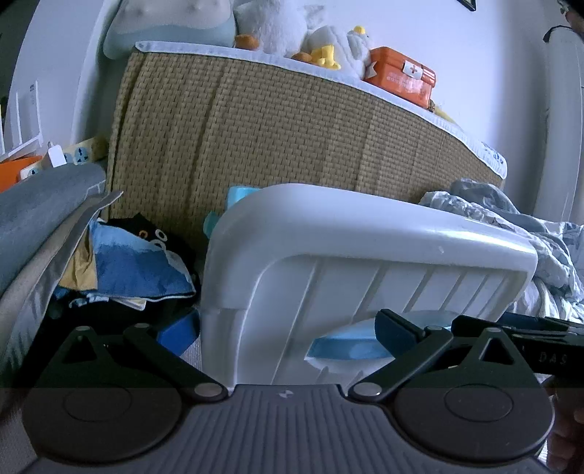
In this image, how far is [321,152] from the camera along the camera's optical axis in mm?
537

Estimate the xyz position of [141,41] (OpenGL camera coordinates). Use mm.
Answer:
(-294, 407, -371)

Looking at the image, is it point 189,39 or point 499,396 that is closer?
point 499,396

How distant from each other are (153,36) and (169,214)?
396 millimetres

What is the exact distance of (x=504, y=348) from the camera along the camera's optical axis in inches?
2.62

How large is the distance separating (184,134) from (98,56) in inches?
13.32

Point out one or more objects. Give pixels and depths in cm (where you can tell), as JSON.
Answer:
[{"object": "orange first-aid box", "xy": [403, 76], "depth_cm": 55.4}, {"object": "grey cushion", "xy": [41, 215]}, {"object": "woven tan headboard", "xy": [292, 128], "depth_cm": 50.8}, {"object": "white plastic basket", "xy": [365, 233]}]

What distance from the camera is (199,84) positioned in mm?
432

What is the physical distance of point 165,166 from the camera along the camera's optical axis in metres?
0.46

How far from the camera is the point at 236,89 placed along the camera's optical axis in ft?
1.49

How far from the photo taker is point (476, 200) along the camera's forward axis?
1.565ft

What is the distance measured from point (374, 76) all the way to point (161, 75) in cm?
49.0

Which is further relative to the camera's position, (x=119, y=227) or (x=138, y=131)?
(x=138, y=131)

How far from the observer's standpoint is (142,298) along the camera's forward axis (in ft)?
0.99

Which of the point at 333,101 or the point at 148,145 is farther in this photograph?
the point at 333,101

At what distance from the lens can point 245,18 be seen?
0.46 meters

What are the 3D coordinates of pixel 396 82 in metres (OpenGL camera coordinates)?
(0.272, 0.408, -0.559)

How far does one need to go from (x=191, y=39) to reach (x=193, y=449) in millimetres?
638
